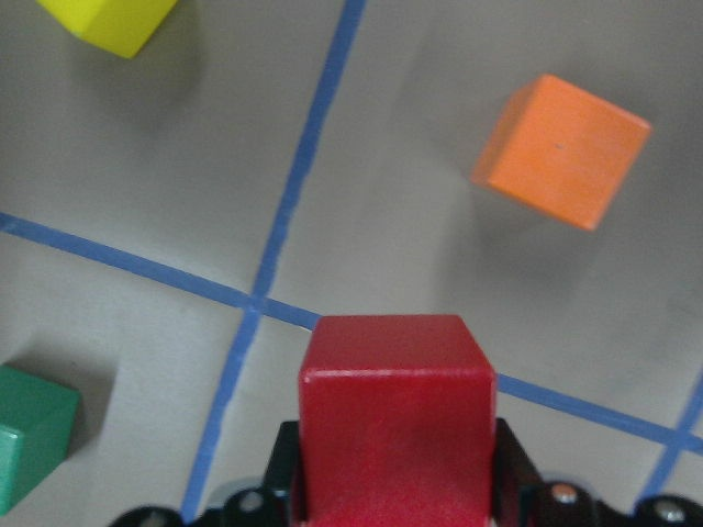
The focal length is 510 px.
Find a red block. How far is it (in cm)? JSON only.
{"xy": [399, 389], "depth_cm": 12.9}
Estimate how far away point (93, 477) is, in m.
0.298
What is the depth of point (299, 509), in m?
0.136
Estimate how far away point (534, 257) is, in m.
0.264
